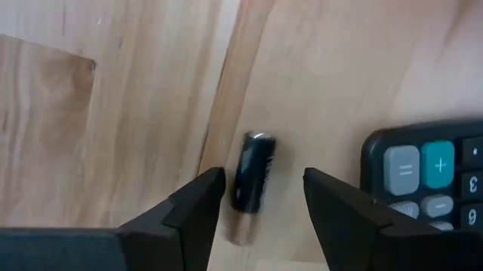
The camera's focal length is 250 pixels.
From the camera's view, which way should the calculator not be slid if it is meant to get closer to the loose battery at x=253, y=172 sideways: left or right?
Right
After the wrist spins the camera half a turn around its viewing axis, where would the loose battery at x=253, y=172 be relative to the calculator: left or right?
Right
